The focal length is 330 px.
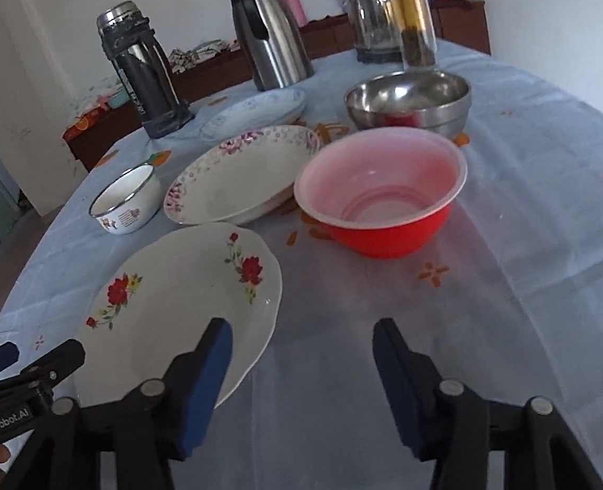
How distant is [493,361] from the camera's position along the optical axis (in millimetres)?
142

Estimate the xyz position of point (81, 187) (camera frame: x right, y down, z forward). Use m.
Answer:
(-0.531, -0.139, 0.639)

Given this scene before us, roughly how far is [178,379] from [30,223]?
5.455 m

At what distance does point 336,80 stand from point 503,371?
557 mm

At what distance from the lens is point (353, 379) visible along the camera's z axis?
164 mm

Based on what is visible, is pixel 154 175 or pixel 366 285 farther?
pixel 154 175

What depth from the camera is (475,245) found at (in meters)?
0.199

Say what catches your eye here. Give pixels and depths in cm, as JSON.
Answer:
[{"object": "light red bowl", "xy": [381, 200], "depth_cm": 24.8}]

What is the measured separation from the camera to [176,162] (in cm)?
48.5

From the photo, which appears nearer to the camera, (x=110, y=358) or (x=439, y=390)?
(x=439, y=390)

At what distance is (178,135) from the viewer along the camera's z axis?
0.600m

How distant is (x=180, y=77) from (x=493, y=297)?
8.145 feet

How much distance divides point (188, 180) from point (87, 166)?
9.326ft

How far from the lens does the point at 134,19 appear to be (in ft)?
1.571

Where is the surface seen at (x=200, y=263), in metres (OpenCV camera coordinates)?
(-0.082, 0.015, 0.254)

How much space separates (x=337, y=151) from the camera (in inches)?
9.40

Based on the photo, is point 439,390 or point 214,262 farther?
point 214,262

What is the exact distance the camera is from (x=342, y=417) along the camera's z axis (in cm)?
15.0
